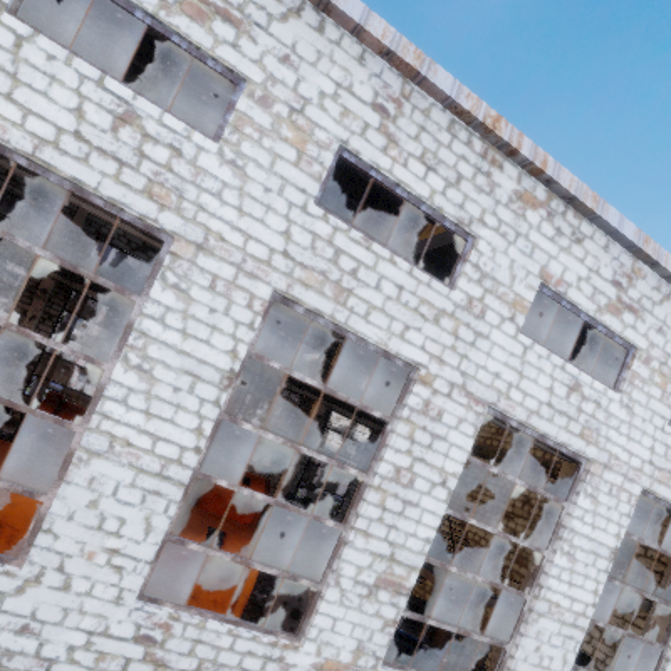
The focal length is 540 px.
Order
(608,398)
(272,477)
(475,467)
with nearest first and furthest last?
(608,398) → (475,467) → (272,477)

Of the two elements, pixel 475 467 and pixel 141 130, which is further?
pixel 475 467

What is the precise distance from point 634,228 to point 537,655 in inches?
342

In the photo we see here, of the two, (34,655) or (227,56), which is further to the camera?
(227,56)

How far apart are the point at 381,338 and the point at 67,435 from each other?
15.4 m

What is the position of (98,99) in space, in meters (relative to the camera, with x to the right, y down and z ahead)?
(-3.17, -3.06, 7.61)

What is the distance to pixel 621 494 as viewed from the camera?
36.3ft

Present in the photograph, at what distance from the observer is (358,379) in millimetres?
50247

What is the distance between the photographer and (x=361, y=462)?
2881 cm

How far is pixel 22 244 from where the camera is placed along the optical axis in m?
7.29

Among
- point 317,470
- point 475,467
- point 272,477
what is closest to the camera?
point 475,467

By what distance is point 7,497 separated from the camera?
9.36m

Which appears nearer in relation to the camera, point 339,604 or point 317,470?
point 339,604

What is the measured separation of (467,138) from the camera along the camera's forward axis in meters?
9.81

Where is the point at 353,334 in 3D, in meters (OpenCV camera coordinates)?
(0.29, 0.05, 9.04)

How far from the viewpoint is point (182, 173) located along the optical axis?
26.2 ft

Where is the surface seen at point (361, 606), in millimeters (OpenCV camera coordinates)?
(452, 4731, 8757)

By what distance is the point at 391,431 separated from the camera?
9195 mm

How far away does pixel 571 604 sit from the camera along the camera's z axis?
10515mm

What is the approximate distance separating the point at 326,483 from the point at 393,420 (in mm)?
41367

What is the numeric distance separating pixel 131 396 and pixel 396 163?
5602 mm

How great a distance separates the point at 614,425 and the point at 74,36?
14.1m

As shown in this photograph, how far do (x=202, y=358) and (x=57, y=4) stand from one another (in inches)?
302
